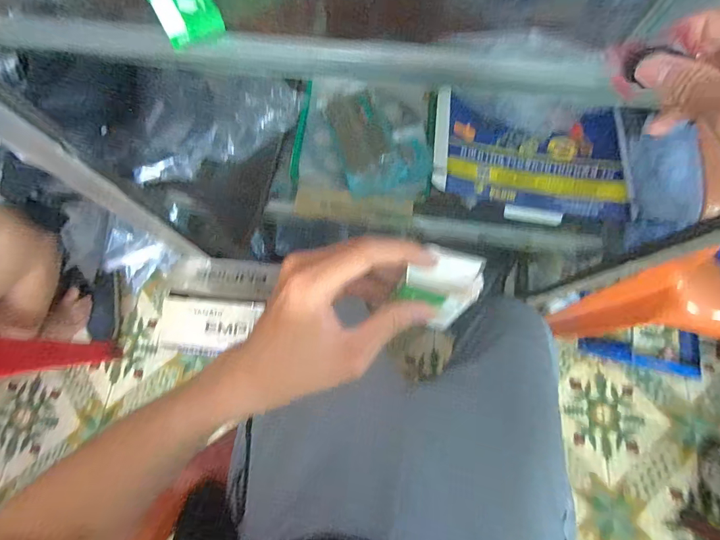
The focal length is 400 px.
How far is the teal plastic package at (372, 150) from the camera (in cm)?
68.4
